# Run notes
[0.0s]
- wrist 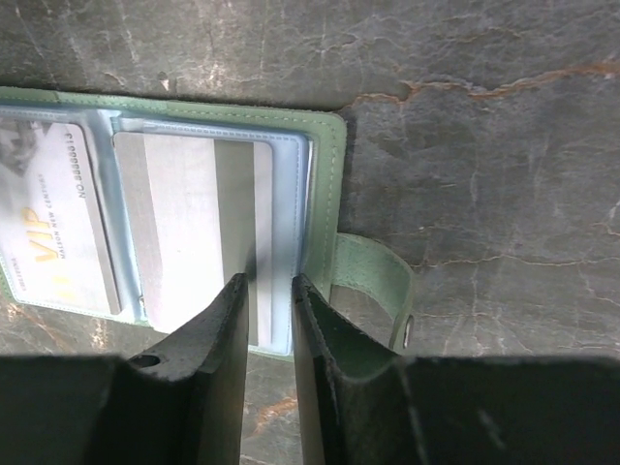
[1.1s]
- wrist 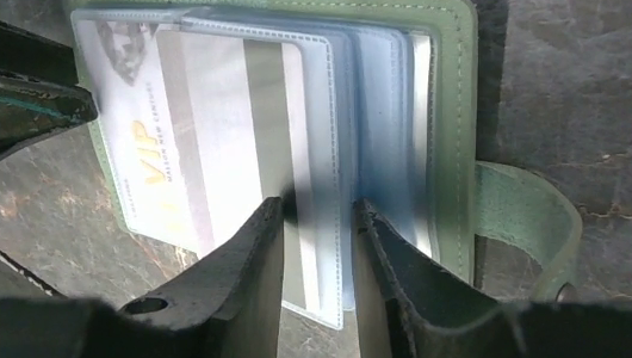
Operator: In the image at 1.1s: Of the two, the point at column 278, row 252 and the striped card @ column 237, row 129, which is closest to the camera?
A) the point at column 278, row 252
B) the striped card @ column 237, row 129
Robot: A) the point at column 278, row 252
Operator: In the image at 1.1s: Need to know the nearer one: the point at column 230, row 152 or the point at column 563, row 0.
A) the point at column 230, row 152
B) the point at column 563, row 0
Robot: B) the point at column 563, row 0
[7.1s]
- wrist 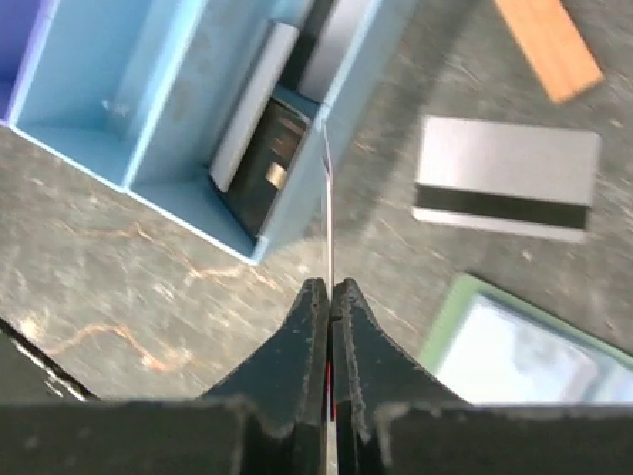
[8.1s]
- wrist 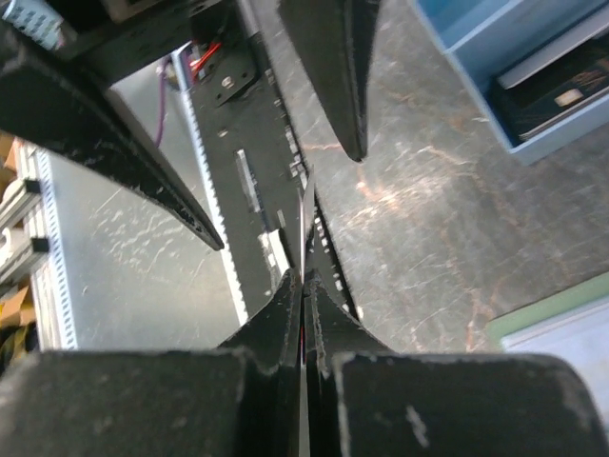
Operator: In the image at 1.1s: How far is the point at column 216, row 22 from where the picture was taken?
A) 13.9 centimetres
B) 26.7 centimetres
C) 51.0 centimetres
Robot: A) 13.9 centimetres
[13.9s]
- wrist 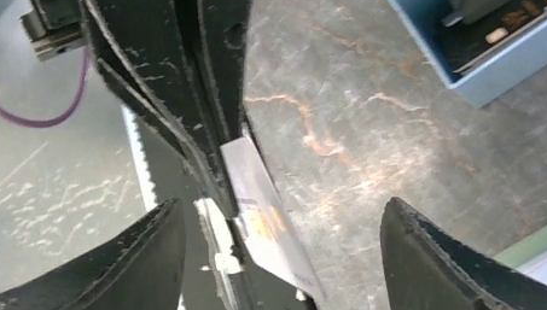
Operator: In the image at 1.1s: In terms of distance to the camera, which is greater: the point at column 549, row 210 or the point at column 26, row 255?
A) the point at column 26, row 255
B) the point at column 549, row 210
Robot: A) the point at column 26, row 255
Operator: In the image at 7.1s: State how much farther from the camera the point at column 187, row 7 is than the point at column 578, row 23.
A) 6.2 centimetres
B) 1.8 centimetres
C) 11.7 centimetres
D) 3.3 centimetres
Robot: A) 6.2 centimetres
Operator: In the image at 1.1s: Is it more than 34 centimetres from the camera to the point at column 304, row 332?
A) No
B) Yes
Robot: A) No
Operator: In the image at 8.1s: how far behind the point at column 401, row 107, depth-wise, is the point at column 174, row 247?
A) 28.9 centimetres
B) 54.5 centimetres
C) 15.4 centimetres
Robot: C) 15.4 centimetres
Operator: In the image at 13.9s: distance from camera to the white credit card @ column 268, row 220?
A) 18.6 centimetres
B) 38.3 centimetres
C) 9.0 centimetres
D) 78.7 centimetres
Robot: A) 18.6 centimetres
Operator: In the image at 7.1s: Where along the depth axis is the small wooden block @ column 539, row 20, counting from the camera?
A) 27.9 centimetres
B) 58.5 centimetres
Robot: A) 27.9 centimetres
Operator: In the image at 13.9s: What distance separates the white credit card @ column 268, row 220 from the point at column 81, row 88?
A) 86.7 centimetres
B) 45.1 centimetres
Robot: B) 45.1 centimetres
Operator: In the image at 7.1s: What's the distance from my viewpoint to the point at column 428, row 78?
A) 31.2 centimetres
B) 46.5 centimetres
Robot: A) 31.2 centimetres
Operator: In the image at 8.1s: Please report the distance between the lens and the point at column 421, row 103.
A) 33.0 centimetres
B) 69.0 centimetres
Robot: A) 33.0 centimetres
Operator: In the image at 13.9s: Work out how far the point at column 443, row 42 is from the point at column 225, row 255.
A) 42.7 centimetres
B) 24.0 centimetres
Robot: B) 24.0 centimetres
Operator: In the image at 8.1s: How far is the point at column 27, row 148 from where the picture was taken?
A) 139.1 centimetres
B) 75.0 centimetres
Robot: B) 75.0 centimetres
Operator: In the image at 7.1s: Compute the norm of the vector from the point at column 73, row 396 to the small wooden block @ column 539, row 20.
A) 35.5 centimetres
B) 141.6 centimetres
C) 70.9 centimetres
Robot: A) 35.5 centimetres
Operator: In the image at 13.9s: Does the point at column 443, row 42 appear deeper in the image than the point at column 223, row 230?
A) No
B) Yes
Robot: A) No
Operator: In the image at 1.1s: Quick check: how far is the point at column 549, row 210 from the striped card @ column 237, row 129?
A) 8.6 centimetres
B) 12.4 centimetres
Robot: A) 8.6 centimetres
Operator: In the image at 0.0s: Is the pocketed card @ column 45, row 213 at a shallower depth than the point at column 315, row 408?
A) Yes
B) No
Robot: B) No
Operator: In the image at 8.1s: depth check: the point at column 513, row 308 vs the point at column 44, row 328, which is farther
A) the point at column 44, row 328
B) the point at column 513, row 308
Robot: A) the point at column 44, row 328
